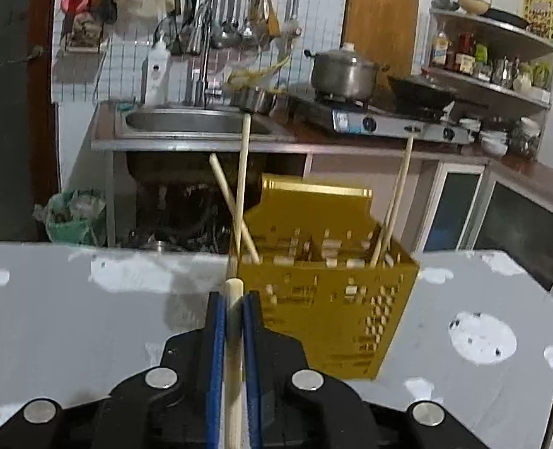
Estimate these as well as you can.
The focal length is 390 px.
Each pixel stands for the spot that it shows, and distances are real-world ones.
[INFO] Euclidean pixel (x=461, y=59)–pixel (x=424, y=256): 159 centimetres
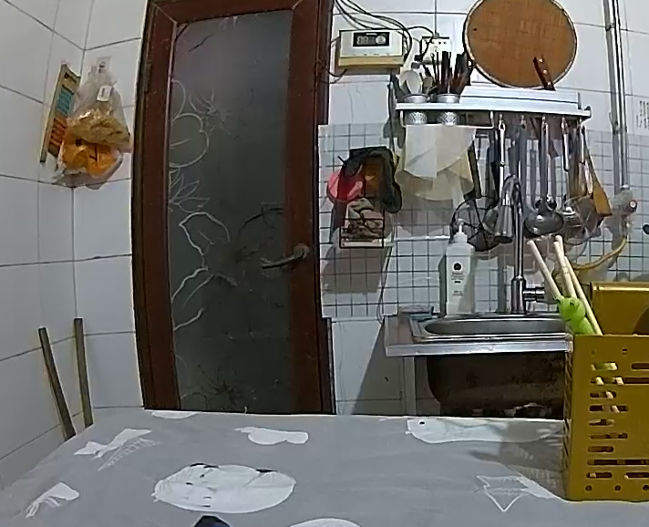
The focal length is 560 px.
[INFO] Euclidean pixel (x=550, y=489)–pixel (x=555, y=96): 152 centimetres
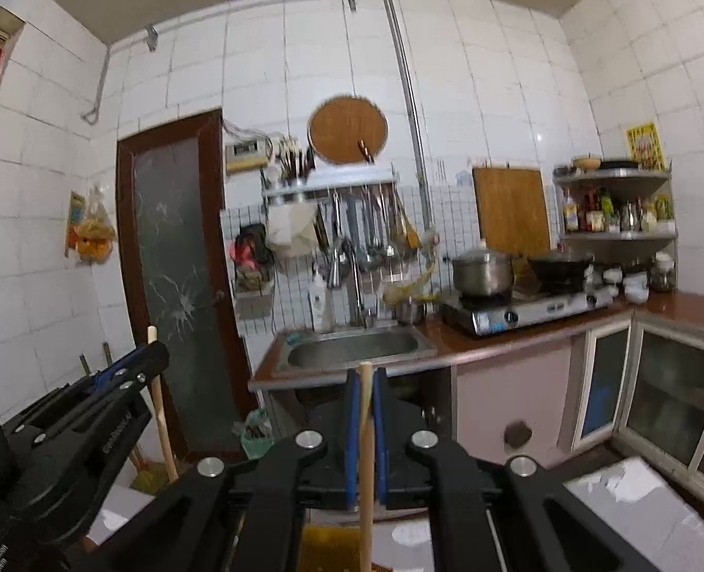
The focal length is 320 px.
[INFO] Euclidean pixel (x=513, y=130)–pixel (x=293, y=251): 132 centimetres
